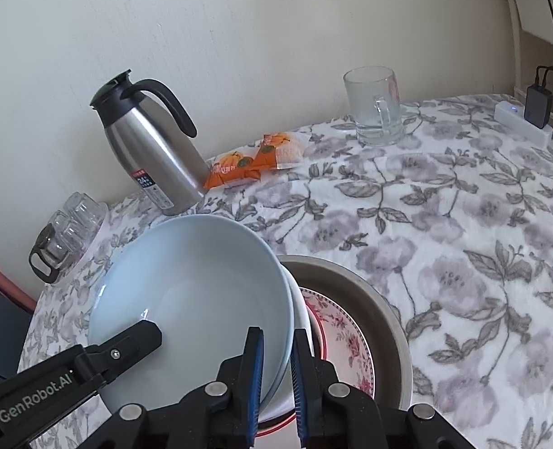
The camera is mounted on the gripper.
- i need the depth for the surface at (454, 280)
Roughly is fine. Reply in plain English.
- It's roughly 24 cm from the lens.
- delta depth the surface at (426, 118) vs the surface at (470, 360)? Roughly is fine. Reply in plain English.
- It's 24 cm farther away.
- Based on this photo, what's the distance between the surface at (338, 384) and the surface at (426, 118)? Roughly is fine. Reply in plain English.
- I'd say 49 cm.
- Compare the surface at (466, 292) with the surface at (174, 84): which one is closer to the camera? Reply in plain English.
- The nearer one is the surface at (466, 292).
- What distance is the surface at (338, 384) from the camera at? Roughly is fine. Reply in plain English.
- Somewhere near 7 cm.
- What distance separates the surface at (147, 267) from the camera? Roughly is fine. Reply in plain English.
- It's roughly 15 cm from the lens.
